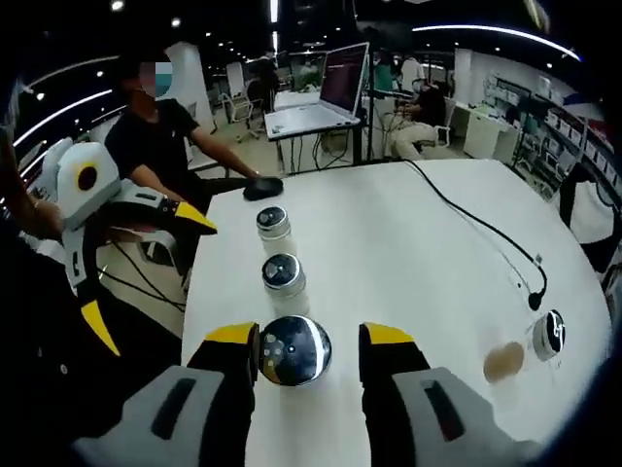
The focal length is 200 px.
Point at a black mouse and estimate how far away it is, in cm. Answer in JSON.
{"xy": [266, 187], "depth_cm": 47.5}
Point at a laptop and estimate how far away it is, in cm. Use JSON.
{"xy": [333, 112], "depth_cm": 59.8}
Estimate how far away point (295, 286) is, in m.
0.208
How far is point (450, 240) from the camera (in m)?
0.324
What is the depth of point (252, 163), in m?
2.457
